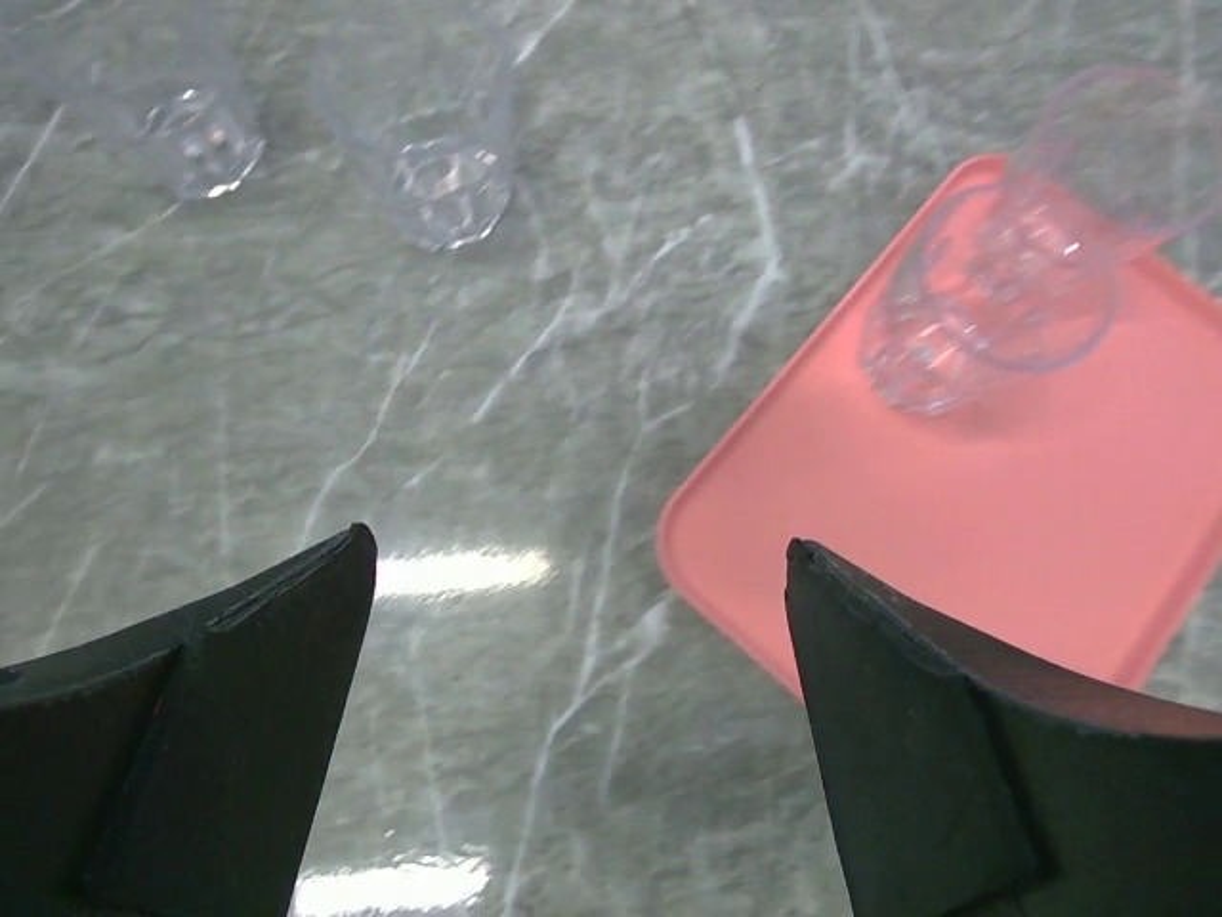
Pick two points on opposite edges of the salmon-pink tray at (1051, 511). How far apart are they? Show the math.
Real span ≈ 22.4 cm
Opposite edges: (813, 332), (1169, 639)
Span in pixels = √((1169 - 813)² + (639 - 332)²) = 470 px
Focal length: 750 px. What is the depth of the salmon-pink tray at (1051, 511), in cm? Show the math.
Depth = focal length × real span / span in pixels = 750 × 22.4 / 470 = 35.7 cm
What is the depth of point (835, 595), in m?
0.117
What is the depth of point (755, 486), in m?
0.366
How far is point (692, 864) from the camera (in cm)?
32.6
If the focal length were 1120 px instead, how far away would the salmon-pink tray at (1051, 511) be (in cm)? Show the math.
Depth = focal length × real span / span in pixels = 1120 × 22.4 / 470 = 53.4 cm
